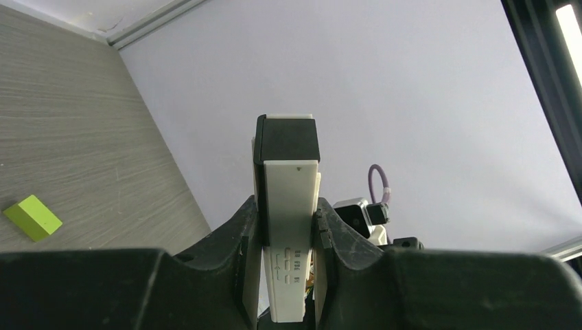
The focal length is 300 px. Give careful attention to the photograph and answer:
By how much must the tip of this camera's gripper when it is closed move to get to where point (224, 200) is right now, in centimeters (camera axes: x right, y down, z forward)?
(-18.1, 7.7, 66.6)

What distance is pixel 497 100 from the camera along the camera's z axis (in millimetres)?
760

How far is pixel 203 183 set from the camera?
810 millimetres

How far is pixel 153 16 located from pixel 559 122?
2.575 metres

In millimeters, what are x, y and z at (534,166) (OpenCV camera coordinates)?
(649, 3, 782)

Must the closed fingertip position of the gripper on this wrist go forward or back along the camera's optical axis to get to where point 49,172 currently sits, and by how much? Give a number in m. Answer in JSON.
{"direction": "forward", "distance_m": 0.273}

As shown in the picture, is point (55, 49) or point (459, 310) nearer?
point (459, 310)

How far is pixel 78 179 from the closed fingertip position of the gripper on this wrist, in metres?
0.460

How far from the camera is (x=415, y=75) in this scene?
2.492 feet

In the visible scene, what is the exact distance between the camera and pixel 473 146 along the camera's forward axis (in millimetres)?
779

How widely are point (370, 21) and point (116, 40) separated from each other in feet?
2.152

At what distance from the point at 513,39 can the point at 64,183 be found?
1.009 metres

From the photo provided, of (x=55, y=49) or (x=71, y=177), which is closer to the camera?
(x=71, y=177)

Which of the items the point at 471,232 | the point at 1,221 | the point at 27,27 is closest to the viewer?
the point at 1,221

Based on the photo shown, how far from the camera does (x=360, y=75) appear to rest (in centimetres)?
76.5

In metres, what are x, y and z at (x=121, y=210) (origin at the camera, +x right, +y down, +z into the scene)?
(-0.302, 0.079, 0.526)

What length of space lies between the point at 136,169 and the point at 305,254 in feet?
1.928

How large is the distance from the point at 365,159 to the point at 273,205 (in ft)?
2.327

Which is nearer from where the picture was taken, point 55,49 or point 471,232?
point 55,49

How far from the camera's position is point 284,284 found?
0.499ft

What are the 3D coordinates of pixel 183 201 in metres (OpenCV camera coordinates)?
(-0.269, 0.090, 0.742)

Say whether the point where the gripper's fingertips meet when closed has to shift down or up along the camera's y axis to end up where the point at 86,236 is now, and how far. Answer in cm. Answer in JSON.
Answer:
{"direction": "down", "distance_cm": 8.6}

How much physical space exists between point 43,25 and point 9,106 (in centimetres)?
23.4

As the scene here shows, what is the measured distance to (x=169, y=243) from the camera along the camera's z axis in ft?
2.014

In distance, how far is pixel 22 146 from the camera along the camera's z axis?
401 millimetres

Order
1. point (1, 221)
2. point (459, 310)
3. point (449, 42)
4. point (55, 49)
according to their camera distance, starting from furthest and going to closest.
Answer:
point (449, 42), point (55, 49), point (1, 221), point (459, 310)

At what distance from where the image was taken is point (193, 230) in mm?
722
